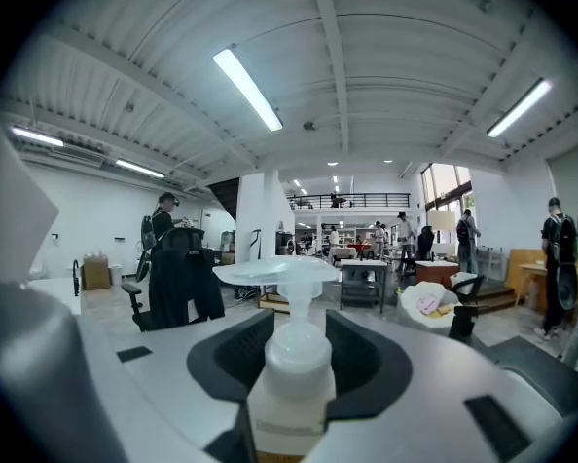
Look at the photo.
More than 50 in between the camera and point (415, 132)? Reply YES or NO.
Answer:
YES
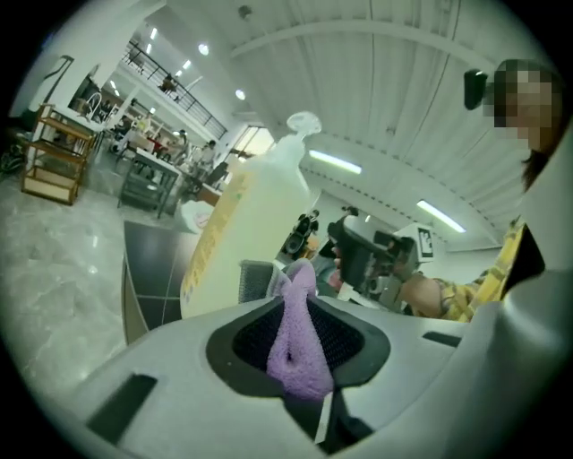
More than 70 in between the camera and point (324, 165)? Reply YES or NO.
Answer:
YES
